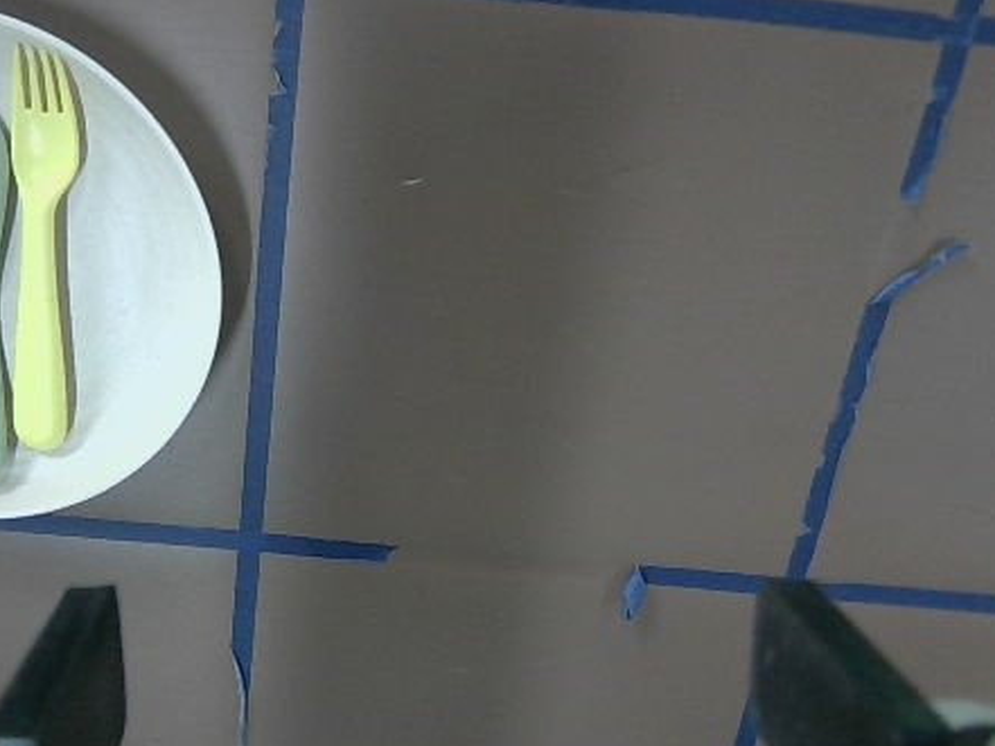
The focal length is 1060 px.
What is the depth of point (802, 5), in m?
0.37
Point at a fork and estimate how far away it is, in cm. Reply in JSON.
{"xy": [41, 102], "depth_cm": 37.5}
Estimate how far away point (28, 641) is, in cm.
47.3
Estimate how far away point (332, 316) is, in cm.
41.7
